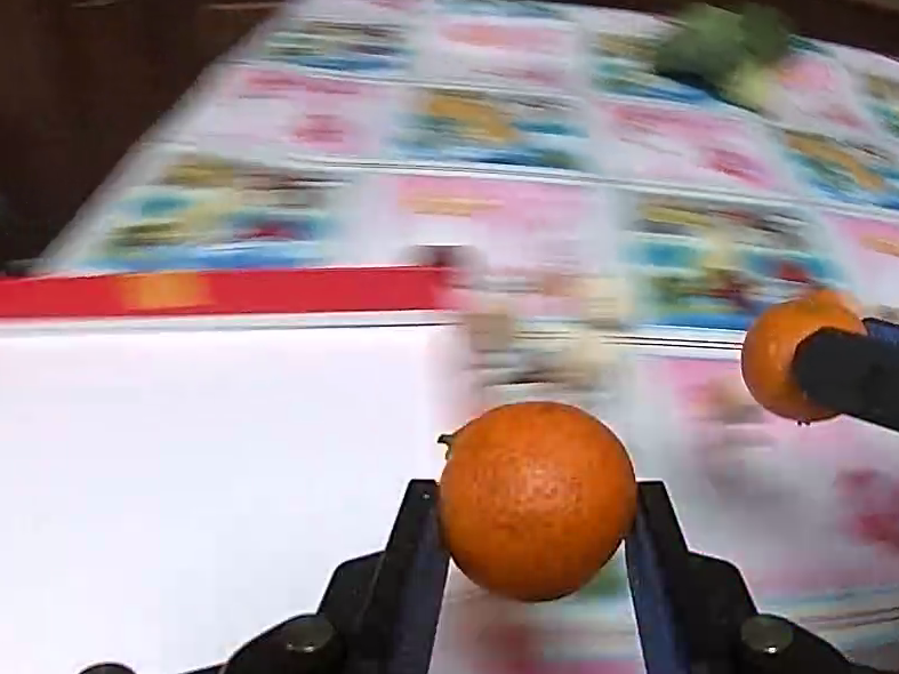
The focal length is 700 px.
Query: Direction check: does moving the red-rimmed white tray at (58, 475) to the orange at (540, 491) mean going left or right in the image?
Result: right
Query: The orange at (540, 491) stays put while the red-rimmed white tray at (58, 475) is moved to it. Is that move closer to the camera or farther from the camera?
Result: closer
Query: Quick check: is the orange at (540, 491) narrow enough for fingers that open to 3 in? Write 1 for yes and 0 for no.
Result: 1
